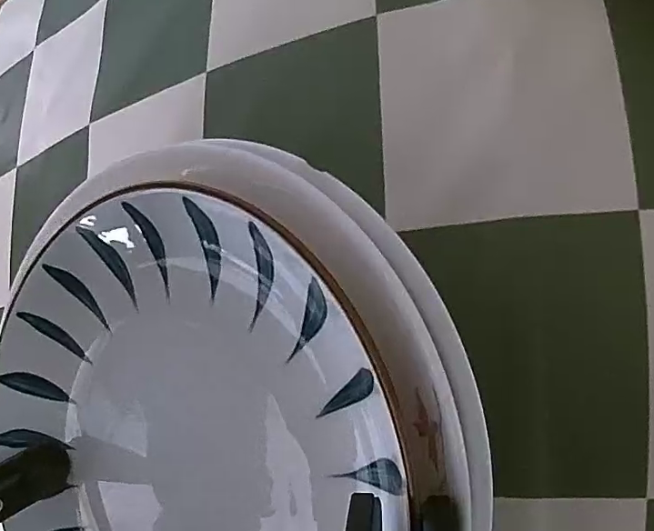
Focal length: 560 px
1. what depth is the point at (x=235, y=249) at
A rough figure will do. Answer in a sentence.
That's 6 inches.
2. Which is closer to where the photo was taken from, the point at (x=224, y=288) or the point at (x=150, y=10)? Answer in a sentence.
The point at (x=224, y=288) is nearer.
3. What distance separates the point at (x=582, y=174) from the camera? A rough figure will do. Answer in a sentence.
I'd estimate 6 inches.
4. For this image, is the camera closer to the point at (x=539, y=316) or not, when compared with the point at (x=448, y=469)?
nope
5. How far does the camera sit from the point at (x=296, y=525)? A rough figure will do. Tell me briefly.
6 inches, roughly.
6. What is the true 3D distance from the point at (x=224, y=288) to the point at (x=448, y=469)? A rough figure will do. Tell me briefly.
3 inches
